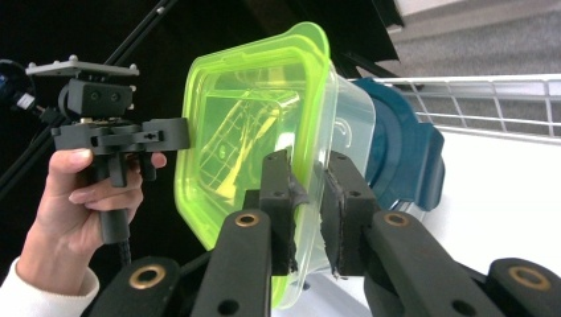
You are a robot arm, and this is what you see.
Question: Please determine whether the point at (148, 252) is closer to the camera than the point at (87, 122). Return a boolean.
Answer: False

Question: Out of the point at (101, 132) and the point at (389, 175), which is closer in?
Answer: The point at (389, 175).

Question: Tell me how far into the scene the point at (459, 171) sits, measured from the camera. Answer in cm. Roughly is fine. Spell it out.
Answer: Twenty-one centimetres.

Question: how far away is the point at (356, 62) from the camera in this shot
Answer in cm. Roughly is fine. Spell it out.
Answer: One hundred fifty-one centimetres.

